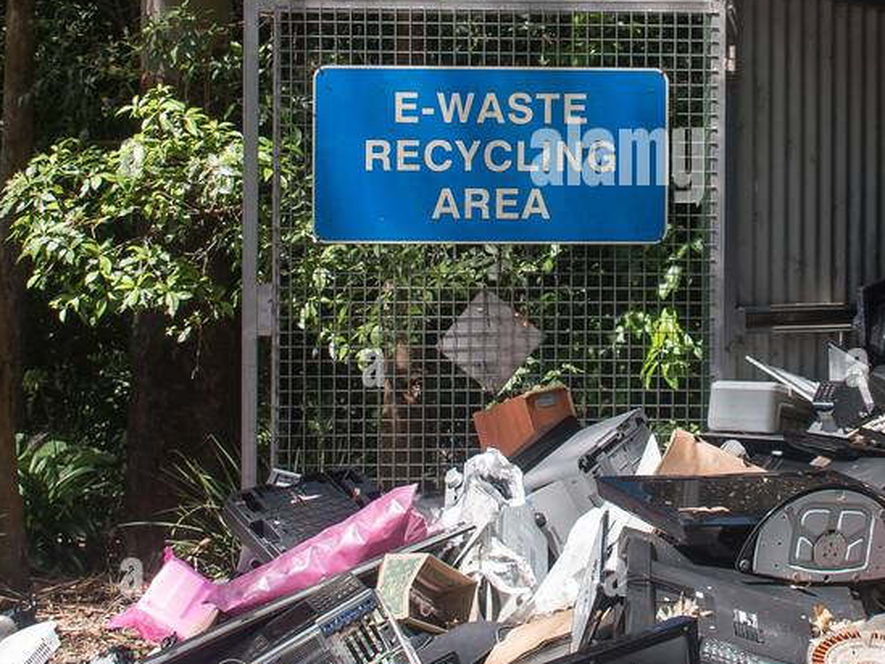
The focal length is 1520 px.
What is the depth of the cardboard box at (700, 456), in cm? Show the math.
Edges: (658, 463), (760, 467)
Physical size ≈ 33.5 cm
Size in pixels = √((760 - 658)² + (467 - 463)²) = 102 px
Depth = focal length × physical size / size in pixels = 1520 × 33.5 / 102 = 499.2 cm
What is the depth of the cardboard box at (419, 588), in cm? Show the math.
Edges: (375, 589), (477, 589)
Physical size ≈ 28.5 cm
Size in pixels = 477 - 375 = 102 px
Depth = focal length × physical size / size in pixels = 1520 × 28.5 / 102 = 424.7 cm
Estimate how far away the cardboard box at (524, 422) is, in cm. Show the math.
Edges: (477, 441), (574, 406)
Physical size ≈ 39.1 cm
Size in pixels = √((574 - 477)² + (441 - 406)²) = 103 px
Depth = focal length × physical size / size in pixels = 1520 × 39.1 / 103 = 577.0 cm
